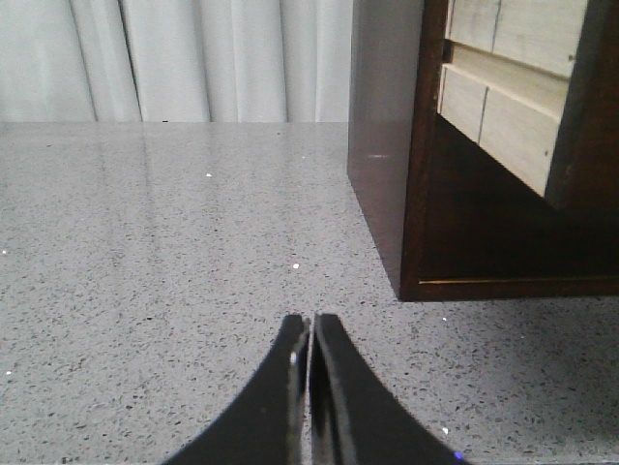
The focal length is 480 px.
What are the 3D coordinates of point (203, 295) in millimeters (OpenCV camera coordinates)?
(-67, 52, 301)

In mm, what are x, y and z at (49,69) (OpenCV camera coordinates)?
(-390, -215, 722)

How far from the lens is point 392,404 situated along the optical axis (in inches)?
3.00

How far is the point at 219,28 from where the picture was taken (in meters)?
0.702

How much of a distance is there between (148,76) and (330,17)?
0.933 feet

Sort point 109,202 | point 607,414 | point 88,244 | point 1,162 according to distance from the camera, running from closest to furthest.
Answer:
point 607,414
point 88,244
point 109,202
point 1,162

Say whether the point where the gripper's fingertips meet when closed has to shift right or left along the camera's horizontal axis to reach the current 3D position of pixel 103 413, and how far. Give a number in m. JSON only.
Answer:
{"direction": "left", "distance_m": 0.092}

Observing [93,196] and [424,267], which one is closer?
[424,267]

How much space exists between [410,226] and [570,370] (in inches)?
4.18

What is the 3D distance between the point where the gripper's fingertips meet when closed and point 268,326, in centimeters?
16.1

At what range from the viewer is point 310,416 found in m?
0.103

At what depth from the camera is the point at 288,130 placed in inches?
27.78

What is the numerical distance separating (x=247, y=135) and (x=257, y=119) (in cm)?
8.2

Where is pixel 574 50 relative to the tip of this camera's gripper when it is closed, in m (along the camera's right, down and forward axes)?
(0.072, -0.077, 0.015)

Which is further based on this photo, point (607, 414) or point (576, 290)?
point (576, 290)

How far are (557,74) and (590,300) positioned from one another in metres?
0.207

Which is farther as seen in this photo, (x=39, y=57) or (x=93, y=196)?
(x=39, y=57)

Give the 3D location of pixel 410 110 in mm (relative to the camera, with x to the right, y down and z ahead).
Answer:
(54, -54, 255)

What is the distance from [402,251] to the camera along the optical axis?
280 millimetres

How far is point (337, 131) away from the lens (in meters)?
0.699

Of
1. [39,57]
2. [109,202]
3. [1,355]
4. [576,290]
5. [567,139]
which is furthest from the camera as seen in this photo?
[39,57]

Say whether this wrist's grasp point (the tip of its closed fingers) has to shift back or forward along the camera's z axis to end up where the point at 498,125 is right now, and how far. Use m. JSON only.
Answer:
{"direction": "forward", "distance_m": 0.062}

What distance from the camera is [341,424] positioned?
2.76 inches

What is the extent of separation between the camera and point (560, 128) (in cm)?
13.8

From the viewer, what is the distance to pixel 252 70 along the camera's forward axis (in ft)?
2.367

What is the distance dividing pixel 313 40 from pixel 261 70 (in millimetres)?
89

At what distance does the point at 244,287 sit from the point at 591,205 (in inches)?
8.59
